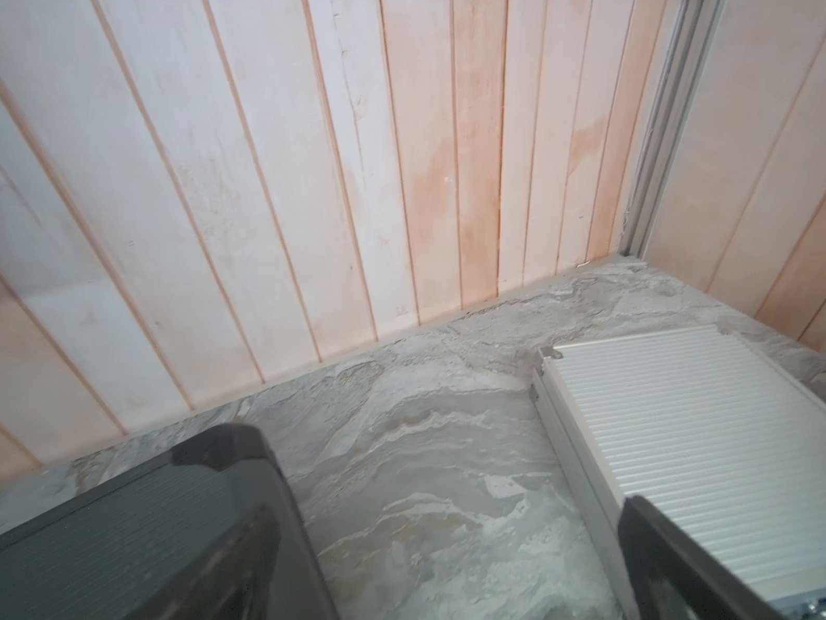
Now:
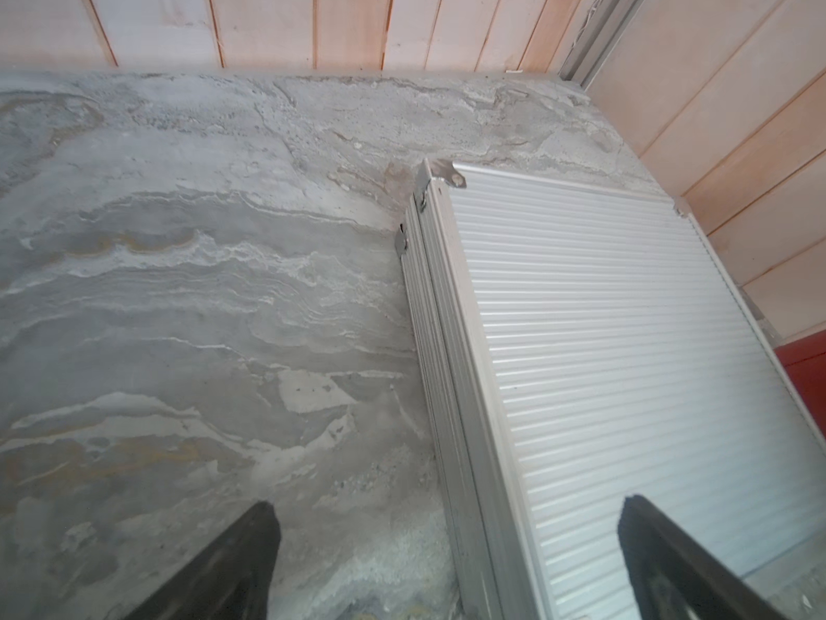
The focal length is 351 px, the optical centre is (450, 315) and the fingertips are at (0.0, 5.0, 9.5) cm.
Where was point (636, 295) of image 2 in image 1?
[703, 399]
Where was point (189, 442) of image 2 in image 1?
[450, 515]
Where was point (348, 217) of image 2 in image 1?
[500, 387]
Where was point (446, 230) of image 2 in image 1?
[559, 386]
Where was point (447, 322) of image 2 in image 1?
[574, 440]
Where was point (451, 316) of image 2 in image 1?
[576, 436]
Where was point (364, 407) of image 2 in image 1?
[533, 493]
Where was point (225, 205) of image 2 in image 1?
[440, 395]
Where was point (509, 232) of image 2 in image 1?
[594, 376]
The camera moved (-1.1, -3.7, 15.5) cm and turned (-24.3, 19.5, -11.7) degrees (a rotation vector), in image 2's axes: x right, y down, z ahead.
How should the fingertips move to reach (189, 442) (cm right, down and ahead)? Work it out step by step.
Match in image 1: (450, 515)
Lens distortion: small
Corrected for the turn = (450, 515) rotated by (24.3, -19.5, 11.7) degrees = (309, 339)
Shift in x = 309 - 189 = 120 px
Pixels from centre = 309 - 450 = -141 px
Depth = (focal length × move right - pixels from centre × move ahead) / shift = (351 × (-1.1) - (-141) × 15.5) / 120 = (-386.1 - (-2185.5)) / 120 = 1799.4 / 120 = 15.0 cm
Right of the camera ≈ -11.2 cm
Down from the camera ≈ 5.1 cm
Offset = (right, down, depth) - fingertips = (-11.2, 5.1, 15.0) - (0.0, 5.0, 9.5) = (-11.2, 0.1, 5.5) cm
Between the fingers? no
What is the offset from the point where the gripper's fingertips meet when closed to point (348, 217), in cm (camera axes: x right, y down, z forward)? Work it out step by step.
Match in image 1: (500, 387)
Lens distortion: small, but non-square pixels can throw off triangulation
Estimated depth ≈ 22.2 cm
Right of the camera ≈ -6.4 cm
Down from the camera ≈ -5.9 cm
Offset = (right, down, depth) - fingertips = (-6.4, -5.9, 22.2) - (0.0, 5.0, 9.5) = (-6.4, -10.9, 12.7) cm
Between the fingers? no
